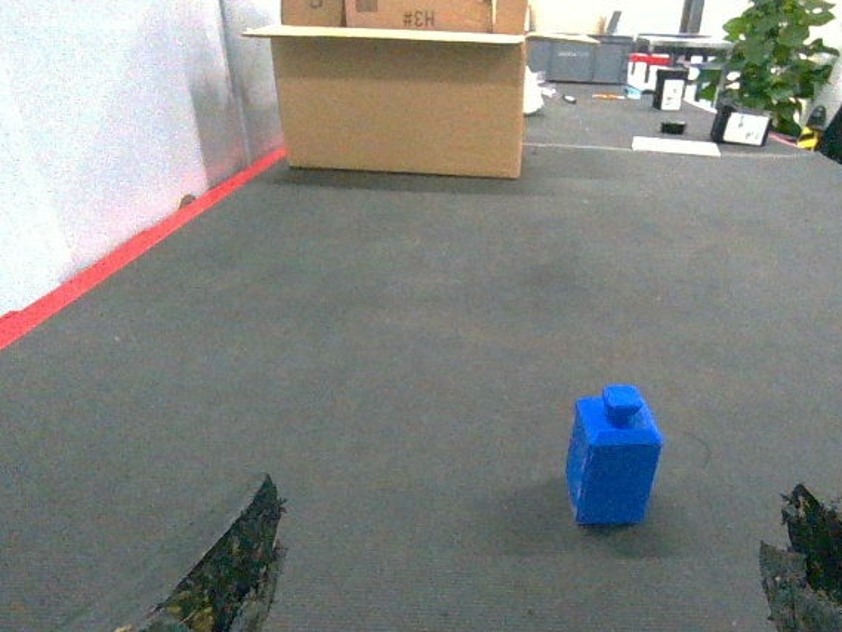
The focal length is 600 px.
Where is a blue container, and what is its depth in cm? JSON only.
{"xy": [616, 443], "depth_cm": 35.5}
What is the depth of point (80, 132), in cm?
73.5
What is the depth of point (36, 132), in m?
0.67
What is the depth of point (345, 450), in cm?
45.0
